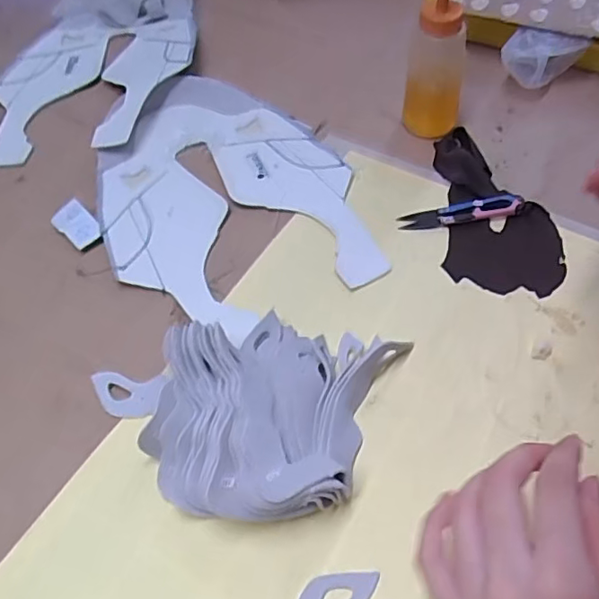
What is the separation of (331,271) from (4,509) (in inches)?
9.89

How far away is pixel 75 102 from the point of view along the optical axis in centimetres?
57.3

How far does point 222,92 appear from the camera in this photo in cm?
53.9

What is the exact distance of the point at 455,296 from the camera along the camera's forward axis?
1.341 feet

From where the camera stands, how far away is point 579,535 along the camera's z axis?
21.6cm

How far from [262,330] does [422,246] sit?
143 mm

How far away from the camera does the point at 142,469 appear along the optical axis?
35.9 cm

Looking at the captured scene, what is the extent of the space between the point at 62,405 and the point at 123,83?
0.319m

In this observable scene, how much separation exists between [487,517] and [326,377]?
14.2 cm

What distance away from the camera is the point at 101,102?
1.864ft

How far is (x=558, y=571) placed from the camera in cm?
20.6

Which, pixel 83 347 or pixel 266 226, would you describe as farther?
pixel 266 226

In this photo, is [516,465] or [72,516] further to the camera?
[72,516]

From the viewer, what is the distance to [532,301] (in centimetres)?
40.1

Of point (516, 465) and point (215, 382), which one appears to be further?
point (215, 382)

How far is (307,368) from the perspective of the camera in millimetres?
364

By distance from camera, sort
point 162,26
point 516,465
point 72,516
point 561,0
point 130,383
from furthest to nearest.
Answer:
point 162,26, point 561,0, point 130,383, point 72,516, point 516,465

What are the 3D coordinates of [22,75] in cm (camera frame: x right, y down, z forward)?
(-27.5, -22.6, 59.9)

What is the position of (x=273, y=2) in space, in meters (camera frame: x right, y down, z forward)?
(-0.029, -0.351, 0.668)

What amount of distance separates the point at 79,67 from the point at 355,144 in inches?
12.17

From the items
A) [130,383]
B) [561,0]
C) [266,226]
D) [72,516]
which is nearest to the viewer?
[72,516]

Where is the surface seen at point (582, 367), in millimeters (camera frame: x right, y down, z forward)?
(191, 46, 371)

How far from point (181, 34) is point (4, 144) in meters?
0.204
